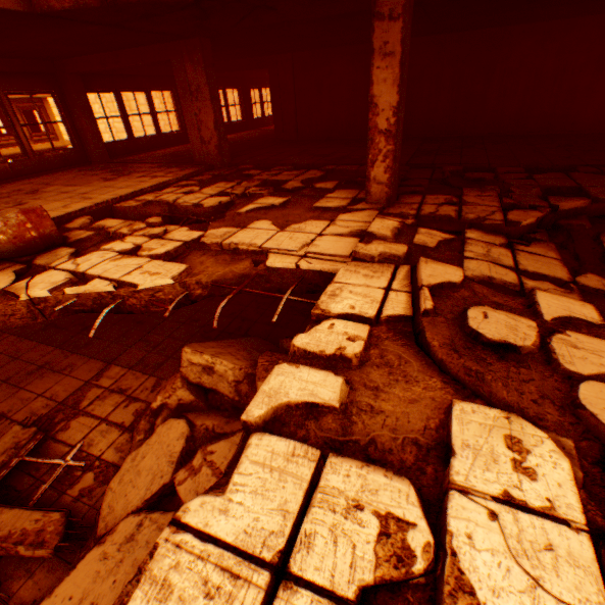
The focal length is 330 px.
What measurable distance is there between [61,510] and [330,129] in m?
12.7

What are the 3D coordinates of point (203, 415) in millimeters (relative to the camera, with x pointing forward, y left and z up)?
(4473, 1357, -1558)

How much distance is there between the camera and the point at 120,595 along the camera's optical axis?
122cm

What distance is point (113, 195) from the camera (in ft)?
21.9

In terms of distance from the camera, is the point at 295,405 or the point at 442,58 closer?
the point at 295,405

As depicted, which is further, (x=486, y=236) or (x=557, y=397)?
(x=486, y=236)

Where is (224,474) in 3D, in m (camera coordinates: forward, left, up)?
(1.68, 0.40, -0.89)

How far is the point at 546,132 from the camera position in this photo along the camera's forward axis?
9.77m

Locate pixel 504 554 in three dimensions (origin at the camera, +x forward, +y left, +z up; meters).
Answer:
(1.21, -0.77, -0.96)

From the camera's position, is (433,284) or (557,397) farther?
(433,284)

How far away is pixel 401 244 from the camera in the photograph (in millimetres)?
3680

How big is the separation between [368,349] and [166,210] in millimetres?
5166

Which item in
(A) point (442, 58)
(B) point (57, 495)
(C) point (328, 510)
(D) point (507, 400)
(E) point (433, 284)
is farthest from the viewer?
(A) point (442, 58)

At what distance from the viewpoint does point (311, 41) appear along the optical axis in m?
8.95

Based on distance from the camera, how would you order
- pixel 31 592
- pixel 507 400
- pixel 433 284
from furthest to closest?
pixel 31 592, pixel 433 284, pixel 507 400

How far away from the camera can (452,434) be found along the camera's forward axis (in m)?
1.67

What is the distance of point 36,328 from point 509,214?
10.4 meters

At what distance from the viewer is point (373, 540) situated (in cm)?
129

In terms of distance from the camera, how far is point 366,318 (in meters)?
2.62

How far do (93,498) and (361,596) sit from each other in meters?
4.78

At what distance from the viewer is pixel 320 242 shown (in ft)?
12.9

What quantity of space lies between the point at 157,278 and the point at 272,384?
6.89 ft

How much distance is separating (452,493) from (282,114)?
44.9 ft
